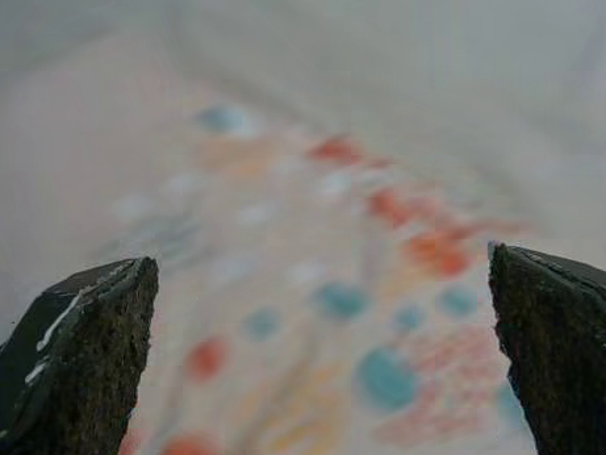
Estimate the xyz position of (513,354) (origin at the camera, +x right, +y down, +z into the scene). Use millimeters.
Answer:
(38, 23, 99)

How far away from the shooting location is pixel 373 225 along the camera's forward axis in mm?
334

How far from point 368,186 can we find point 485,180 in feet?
0.69

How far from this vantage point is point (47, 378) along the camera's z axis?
0.205 ft

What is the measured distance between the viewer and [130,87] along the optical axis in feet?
1.42

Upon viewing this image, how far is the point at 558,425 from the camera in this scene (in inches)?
3.26

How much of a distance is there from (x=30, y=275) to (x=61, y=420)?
27.7 centimetres

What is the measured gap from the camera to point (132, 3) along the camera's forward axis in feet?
2.63

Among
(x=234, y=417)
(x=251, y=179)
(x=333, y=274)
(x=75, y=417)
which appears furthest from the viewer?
(x=251, y=179)

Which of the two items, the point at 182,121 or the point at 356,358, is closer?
the point at 356,358

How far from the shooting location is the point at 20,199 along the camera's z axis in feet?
1.13

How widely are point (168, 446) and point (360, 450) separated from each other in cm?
9.3

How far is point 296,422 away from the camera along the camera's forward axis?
26.3cm

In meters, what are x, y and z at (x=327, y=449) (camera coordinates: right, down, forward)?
(0.011, 0.106, 0.259)

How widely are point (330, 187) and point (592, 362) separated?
11.35 inches

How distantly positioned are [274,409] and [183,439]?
0.05 meters

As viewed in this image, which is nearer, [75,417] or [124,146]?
[75,417]

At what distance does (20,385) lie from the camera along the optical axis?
0.06 metres

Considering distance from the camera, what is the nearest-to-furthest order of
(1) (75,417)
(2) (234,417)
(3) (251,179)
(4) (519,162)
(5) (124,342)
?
(1) (75,417), (5) (124,342), (2) (234,417), (3) (251,179), (4) (519,162)

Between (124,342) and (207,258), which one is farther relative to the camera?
(207,258)

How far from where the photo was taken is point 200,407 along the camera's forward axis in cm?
26.1

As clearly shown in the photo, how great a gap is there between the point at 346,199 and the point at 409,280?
2.86 inches

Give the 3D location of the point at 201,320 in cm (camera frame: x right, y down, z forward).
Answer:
(-5.6, 5.1, 28.9)
